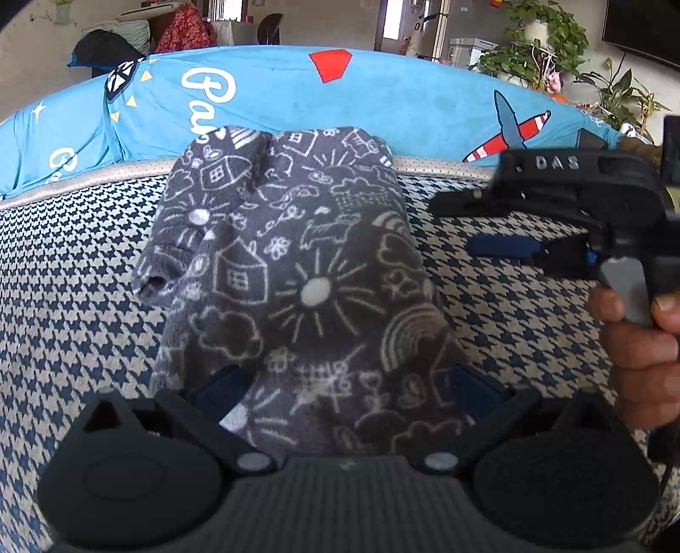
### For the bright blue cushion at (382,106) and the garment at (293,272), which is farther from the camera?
The bright blue cushion

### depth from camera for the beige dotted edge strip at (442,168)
Roughly 42.6 centimeters

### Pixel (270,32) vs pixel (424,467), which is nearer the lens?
Pixel (424,467)

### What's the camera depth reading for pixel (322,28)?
Roughly 295.9 centimeters

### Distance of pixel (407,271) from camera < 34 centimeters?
Yep

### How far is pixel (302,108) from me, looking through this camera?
Roughly 38.7 centimeters

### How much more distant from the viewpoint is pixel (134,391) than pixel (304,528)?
Roughly 13.1 centimeters

